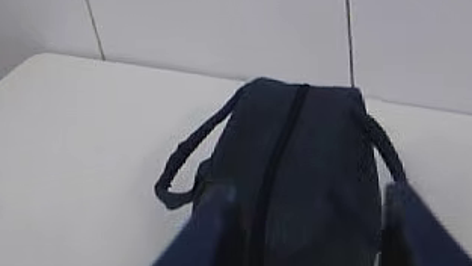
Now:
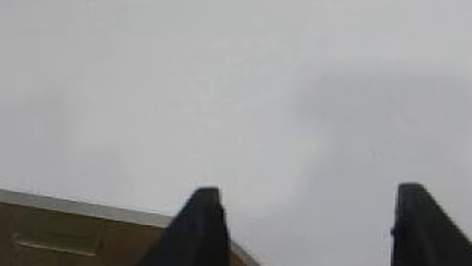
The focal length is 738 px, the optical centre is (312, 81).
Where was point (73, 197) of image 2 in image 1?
out of view
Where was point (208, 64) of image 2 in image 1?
out of view
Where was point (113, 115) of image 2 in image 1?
out of view
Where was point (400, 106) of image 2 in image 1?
out of view
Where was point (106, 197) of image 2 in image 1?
out of view
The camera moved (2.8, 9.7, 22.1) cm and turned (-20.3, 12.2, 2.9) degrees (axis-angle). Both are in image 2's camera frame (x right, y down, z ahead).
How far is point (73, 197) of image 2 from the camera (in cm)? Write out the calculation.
In image 1: out of view, so can't triangulate
Depth by eye ≈ 37.2 cm
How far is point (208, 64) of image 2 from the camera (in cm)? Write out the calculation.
In image 1: out of view, so can't triangulate
Depth by eye ≈ 41.9 cm
